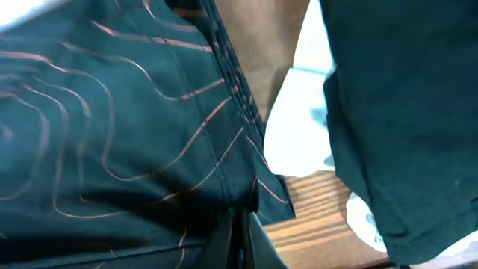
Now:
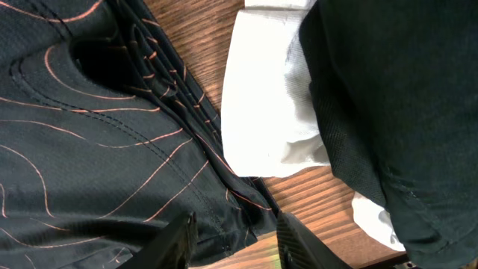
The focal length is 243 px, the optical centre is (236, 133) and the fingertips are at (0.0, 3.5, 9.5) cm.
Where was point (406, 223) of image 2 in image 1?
[384, 218]
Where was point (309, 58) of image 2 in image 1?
[328, 101]
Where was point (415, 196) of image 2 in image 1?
[389, 194]
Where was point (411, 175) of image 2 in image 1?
[386, 177]
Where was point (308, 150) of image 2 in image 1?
[321, 159]
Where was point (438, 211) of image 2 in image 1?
[405, 207]
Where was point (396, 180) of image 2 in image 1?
[377, 181]
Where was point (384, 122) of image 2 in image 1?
[368, 140]
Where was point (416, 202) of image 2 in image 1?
[390, 199]
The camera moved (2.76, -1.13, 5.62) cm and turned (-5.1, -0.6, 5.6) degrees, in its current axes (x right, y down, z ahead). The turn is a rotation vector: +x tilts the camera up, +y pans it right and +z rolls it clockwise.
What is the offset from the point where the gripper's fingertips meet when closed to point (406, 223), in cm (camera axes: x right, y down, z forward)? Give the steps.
Same point in image 1: (384, 218)
Lens distortion: small
Corrected for the turn = (384, 218) rotated by (5.1, 0.6, -5.6) degrees = (390, 180)
Disparity in y = 180 - 223 = -43 px
Pixels from centre = 180 - 133 = 47 px
Depth = (focal length * move down - pixels from centre * move ahead) / disparity = (243 * (-1.13) - 47 * 5.62) / (-43) = (-274.59 - 264.14) / (-43) = -538.73 / (-43) = 12.5 cm
Right of the camera ~ 8.9 cm
Down from the camera ~ 4.7 cm
From the fingertips = (right, down, depth) - fingertips = (8.9, 4.7, 12.5) - (0.0, 3.5, 9.5) = (8.9, 1.2, 3.0) cm
Would the fingertips close on that exact spot? no
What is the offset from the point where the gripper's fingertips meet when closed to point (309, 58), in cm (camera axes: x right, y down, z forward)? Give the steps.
Same point in image 1: (328, 101)
Lens distortion: small
Corrected for the turn = (328, 101) rotated by (5.1, 0.6, -5.6) degrees = (328, 69)
Disparity in x = 328 - 309 = 19 px
Pixels from centre = 328 - 236 = 92 px
Depth = (focal length * move right - pixels from centre * move ahead) / disparity = (243 * 2.76 - 92 * 5.62) / 19 = (670.68 - 517.04) / 19 = 153.64 / 19 = 8.1 cm
Right of the camera = (x - centre x) * depth / focal length = (309 - 236) * 8.1 / 243 = 2.4 cm
Down from the camera = (y - centre y) * depth / focal length = (58 - 133) * 8.1 / 243 = -2.5 cm
From the fingertips = (right, down, depth) - fingertips = (2.4, -2.5, 8.1) - (0.0, 3.5, 9.5) = (2.4, -6.0, -1.4) cm
Would the fingertips close on that exact spot? no
